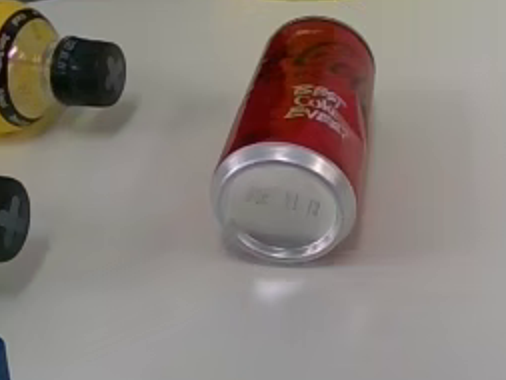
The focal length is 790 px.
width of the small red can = 50 millimeters.
